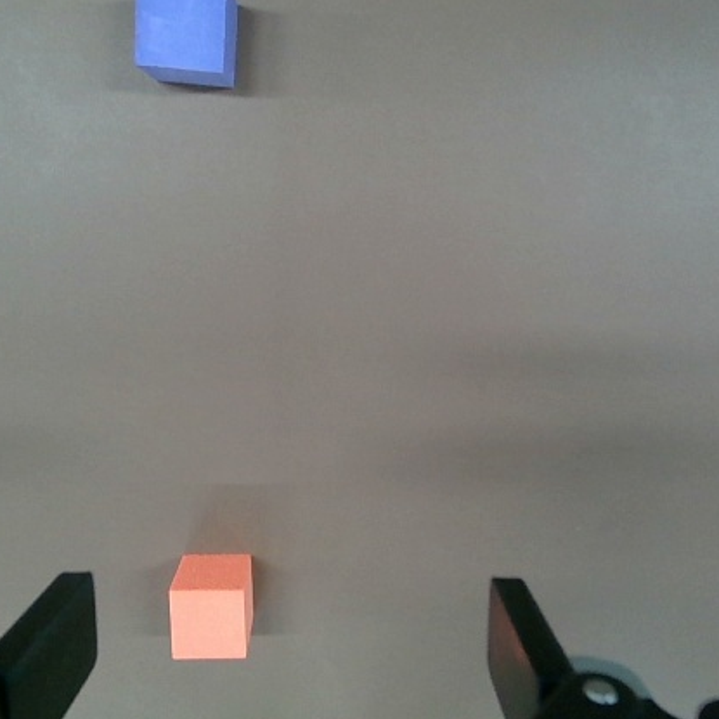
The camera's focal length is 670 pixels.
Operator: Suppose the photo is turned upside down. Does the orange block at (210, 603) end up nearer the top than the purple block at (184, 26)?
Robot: Yes
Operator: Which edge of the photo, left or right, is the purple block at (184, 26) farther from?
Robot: Right
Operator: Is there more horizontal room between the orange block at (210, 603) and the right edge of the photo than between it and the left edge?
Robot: Yes
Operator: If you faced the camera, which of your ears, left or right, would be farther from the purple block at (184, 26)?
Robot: Left
